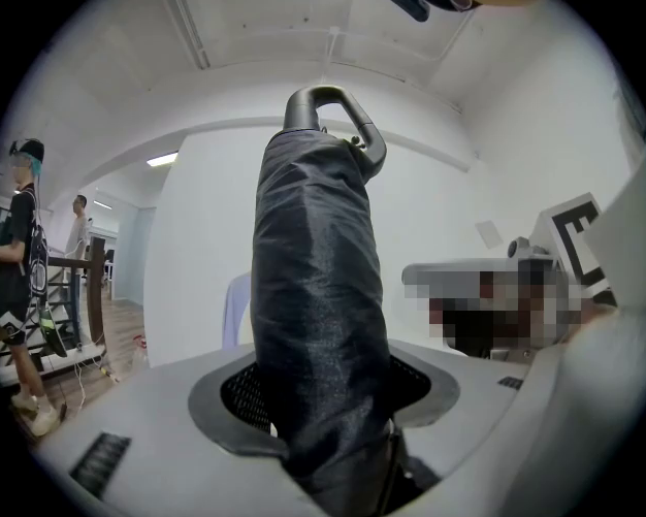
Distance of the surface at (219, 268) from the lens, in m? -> Approx. 0.748 metres
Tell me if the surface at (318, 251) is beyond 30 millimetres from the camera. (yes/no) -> Yes
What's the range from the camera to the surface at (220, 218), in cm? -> Approx. 78.6 centimetres
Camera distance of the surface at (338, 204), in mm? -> Approx. 68 millimetres
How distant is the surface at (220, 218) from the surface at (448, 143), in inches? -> Approx. 71.4 inches
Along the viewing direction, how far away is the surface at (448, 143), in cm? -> Approx. 92.0 centimetres
